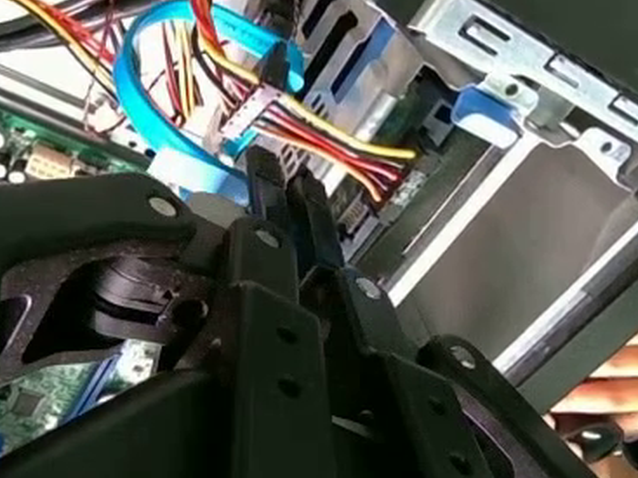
- Distance to point x=106, y=372 exceeds distance to point x=270, y=237 by how much? Tell me briefly.
- by 28.2 cm
- Who's closer to the camera, point x=94, y=324 or point x=7, y=230? Tell me briefly.
- Point x=7, y=230.
- If I'm looking through this camera, how far away is point x=308, y=272? Tell me briefly.
- 13.4 cm or so.
- What distance is point x=578, y=143 from the camera at? Tell me briefly.
- Maybe 19.8 cm.
